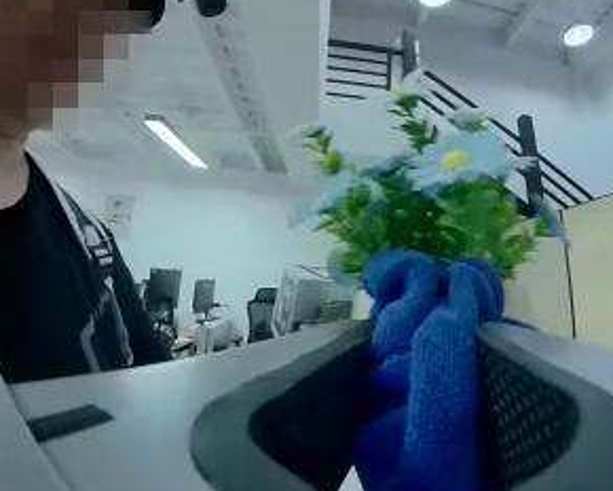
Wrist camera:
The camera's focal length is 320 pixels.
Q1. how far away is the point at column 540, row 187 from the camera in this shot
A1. 2.98 m

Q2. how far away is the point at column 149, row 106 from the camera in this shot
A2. 3.30 m

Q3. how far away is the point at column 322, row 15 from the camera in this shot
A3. 1.42 m

